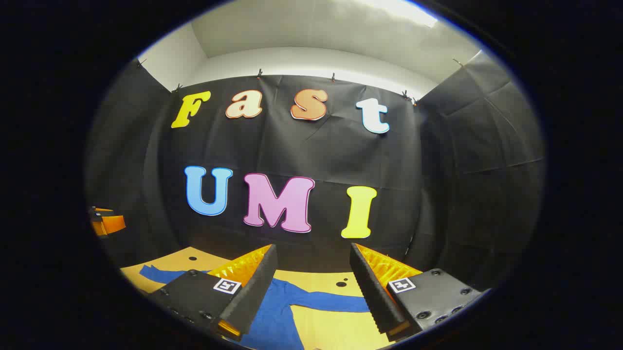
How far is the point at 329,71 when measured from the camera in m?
0.819

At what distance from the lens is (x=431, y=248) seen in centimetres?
60.4

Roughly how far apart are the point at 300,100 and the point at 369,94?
443 mm

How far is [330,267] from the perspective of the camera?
749 mm

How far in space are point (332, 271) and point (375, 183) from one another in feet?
2.025

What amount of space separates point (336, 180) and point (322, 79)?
706 millimetres

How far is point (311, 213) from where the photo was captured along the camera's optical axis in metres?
0.744

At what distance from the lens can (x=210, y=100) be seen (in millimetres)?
713

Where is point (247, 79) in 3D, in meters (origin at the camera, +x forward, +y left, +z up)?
(0.734, 0.410, 0.713)

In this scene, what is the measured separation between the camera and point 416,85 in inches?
35.61

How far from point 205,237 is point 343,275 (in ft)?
2.818

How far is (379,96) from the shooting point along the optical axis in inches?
31.56

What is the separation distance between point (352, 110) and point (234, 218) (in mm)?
929

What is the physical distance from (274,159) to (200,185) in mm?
476

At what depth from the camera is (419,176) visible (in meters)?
0.791

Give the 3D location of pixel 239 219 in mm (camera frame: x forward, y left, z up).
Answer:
(733, 384, -247)

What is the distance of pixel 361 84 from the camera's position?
80.1 centimetres

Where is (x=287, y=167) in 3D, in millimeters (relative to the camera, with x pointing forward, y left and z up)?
(737, 120, 62)
